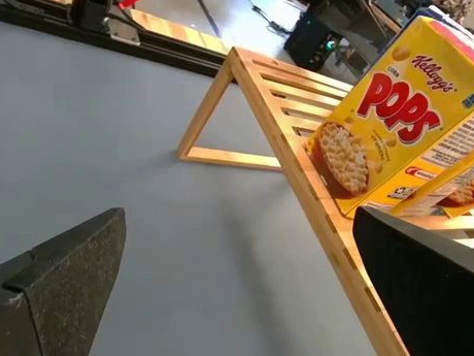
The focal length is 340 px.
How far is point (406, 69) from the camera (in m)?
0.207
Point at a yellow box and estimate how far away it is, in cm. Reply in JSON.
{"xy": [439, 96], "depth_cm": 18.9}
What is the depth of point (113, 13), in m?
0.534
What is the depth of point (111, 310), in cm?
28.4
